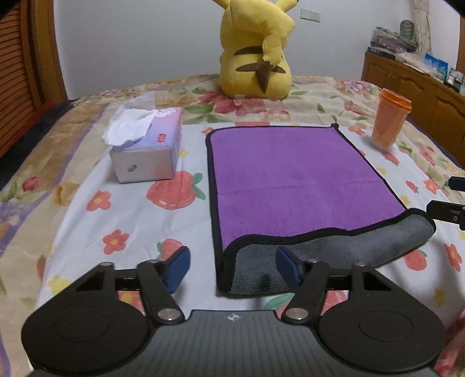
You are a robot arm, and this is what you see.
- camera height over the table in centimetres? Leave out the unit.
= 18.9
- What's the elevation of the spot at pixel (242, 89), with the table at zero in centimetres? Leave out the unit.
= 2.2
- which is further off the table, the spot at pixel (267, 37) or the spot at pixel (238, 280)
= spot at pixel (267, 37)
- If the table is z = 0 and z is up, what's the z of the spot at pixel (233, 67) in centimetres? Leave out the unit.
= 8.6
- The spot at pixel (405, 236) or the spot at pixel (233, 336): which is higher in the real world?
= spot at pixel (233, 336)
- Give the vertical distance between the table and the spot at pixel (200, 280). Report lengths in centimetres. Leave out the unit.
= 0.0
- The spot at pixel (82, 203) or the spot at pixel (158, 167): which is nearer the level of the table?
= spot at pixel (82, 203)
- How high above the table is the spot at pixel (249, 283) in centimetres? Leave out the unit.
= 1.7
